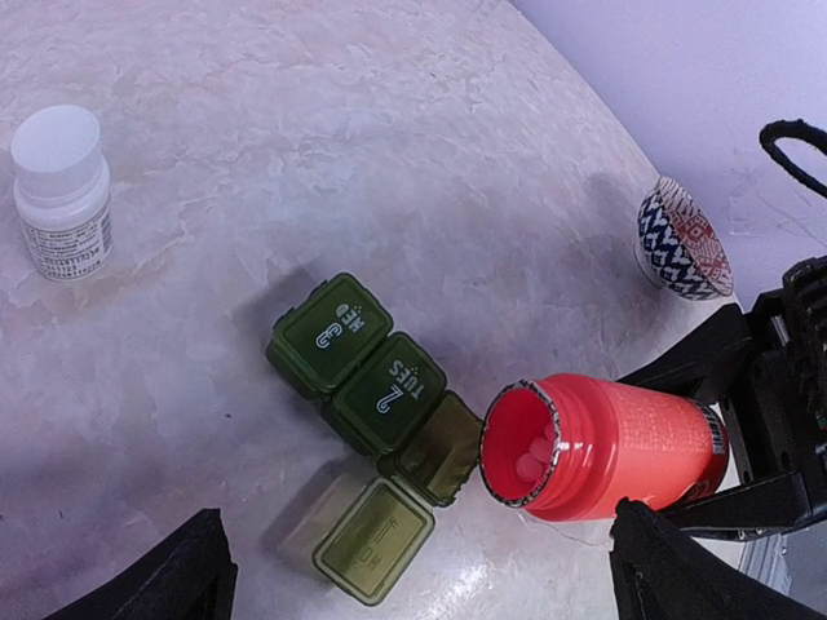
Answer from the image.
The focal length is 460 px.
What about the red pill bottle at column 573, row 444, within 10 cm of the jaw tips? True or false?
True.
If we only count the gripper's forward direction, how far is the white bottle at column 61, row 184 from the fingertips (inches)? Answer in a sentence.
The forward offset of the white bottle at column 61, row 184 from the gripper's fingertips along the tool axis is 1.6 in.
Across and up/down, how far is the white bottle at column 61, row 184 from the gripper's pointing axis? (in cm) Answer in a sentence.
To line the gripper up with the white bottle at column 61, row 184 in its own frame, it should move 9.9 cm left and 7.6 cm up.
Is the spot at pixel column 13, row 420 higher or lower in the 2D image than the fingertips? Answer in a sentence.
In the 2D image, the spot at pixel column 13, row 420 appears higher than the fingertips.
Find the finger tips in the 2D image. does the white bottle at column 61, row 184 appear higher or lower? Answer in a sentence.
The white bottle at column 61, row 184 is higher in the 2D image.
